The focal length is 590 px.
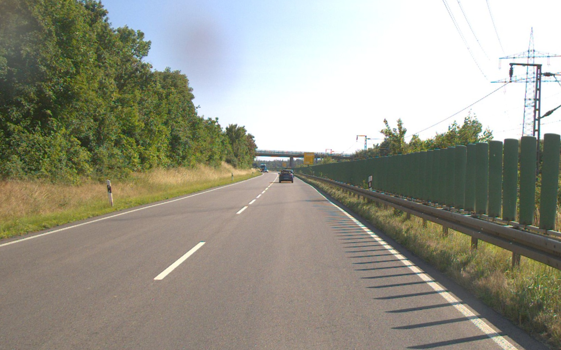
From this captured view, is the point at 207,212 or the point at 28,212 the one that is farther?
the point at 207,212

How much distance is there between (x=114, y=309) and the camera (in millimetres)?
6511

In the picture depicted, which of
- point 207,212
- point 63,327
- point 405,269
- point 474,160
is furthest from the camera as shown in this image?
point 207,212

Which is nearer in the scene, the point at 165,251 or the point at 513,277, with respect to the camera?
the point at 513,277

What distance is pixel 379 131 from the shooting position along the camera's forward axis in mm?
32024

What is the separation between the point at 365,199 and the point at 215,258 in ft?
55.4

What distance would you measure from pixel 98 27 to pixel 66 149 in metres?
5.26

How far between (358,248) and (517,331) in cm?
594

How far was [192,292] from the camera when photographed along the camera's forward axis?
24.1 ft

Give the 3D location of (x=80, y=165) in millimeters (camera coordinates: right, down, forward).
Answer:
(-9876, -462, 29596)

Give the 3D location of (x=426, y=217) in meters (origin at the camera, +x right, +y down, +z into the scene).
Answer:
(3.24, 0.90, 12.93)

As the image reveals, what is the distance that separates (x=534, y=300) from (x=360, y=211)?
14.3 meters

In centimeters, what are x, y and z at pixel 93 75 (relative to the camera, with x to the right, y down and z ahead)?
(-806, -411, 2582)

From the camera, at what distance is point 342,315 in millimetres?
6096

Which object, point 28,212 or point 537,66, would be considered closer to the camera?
point 28,212

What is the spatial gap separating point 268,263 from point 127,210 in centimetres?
1301

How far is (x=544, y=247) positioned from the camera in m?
7.01

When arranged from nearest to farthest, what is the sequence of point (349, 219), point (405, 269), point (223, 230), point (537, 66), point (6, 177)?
point (405, 269)
point (223, 230)
point (349, 219)
point (6, 177)
point (537, 66)

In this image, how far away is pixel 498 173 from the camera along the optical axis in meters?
9.48

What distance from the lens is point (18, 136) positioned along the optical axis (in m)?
23.6

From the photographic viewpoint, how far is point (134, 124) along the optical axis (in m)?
38.4

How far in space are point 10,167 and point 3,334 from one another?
17264mm

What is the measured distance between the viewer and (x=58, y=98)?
25.2 metres
